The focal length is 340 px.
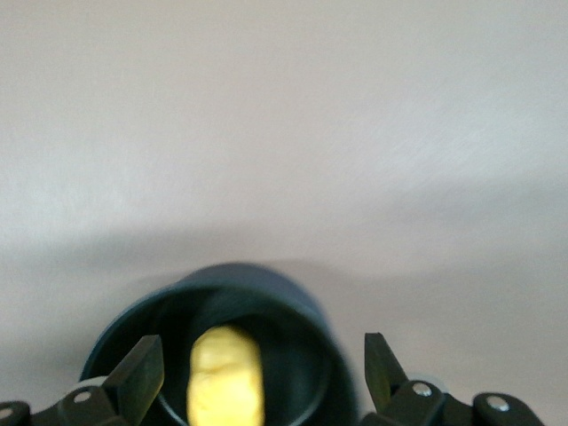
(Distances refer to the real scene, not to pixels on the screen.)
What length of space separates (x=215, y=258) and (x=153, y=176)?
0.272 feet

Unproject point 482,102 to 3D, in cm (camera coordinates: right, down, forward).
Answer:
(15.5, -8.9, 27.0)

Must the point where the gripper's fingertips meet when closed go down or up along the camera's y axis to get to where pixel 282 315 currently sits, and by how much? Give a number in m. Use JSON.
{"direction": "down", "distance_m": 0.022}

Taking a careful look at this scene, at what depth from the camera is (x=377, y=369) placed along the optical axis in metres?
0.125

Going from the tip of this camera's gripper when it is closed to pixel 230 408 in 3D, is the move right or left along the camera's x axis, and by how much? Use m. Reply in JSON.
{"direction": "left", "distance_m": 0.028}

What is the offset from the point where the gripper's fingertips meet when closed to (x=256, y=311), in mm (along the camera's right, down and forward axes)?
(-14, 19, 115)

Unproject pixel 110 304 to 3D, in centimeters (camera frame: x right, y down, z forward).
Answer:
(-14.6, 7.5, 28.3)

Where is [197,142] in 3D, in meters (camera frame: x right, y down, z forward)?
(-0.071, -0.057, 0.274)

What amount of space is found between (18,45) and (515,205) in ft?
1.372

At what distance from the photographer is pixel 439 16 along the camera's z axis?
26.7cm

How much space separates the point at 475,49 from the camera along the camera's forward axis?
268mm

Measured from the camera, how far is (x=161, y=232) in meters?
0.278

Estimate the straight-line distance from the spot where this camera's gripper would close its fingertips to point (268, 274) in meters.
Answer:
0.107

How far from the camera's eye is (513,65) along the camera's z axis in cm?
26.8

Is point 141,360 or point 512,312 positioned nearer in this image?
point 141,360

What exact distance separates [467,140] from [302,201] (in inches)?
5.51

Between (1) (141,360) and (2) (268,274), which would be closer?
(1) (141,360)

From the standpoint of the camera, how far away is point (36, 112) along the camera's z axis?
275 millimetres

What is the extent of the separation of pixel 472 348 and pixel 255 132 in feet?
0.816

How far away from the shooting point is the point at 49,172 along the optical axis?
278 millimetres

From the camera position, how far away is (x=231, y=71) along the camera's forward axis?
0.887 feet

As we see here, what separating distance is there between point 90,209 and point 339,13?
0.254 m

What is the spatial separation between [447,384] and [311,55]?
0.945 feet

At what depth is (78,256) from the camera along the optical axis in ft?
0.922
